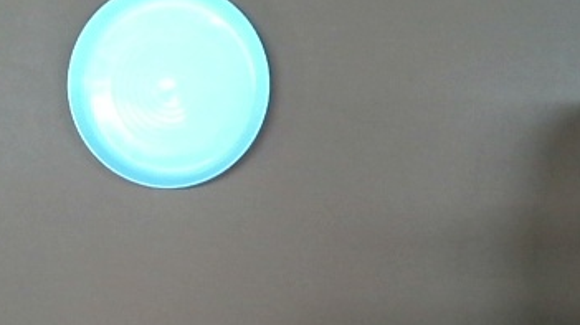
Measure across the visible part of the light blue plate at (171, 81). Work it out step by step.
Physical size ≈ 18.4 cm
Opposite edges: (68, 84), (268, 84)
Size in the image = 268 - 68 = 200 px
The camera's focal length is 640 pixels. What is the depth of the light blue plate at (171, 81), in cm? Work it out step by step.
Distance = focal length × physical size / size in the image = 640 × 18.4 / 200 = 58.9 cm
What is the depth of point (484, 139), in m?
0.589
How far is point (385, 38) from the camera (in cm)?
58.3
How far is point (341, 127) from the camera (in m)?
0.595
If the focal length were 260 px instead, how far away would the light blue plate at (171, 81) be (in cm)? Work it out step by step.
Distance = focal length × physical size / size in the image = 260 × 18.4 / 200 = 23.9 cm
